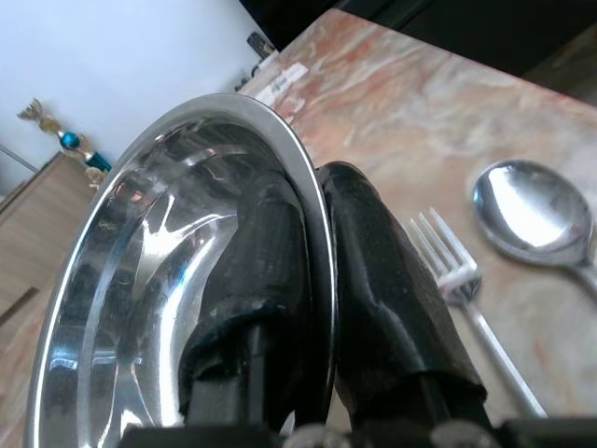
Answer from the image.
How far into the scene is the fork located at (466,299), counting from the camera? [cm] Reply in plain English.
It's about 15.9 centimeters away.
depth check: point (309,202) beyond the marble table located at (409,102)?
no
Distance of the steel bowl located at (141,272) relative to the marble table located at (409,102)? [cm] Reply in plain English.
~23.8 centimeters
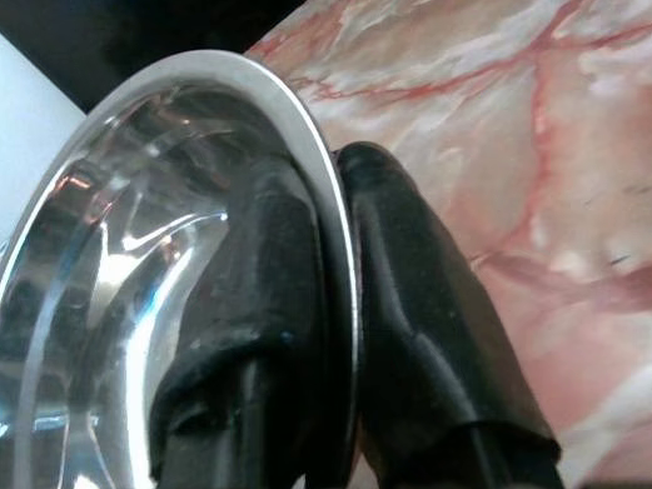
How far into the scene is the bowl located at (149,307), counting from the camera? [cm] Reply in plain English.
It's about 16.5 centimeters away.
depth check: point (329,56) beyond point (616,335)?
yes
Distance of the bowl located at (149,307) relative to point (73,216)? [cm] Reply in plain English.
~4.1 centimeters
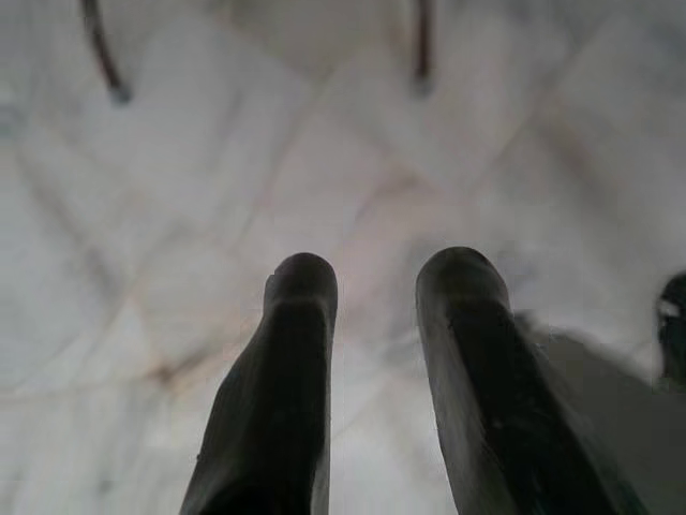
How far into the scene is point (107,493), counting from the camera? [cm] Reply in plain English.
It's about 62.8 centimeters away.
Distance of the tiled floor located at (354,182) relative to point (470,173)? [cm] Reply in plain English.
~14.6 centimeters
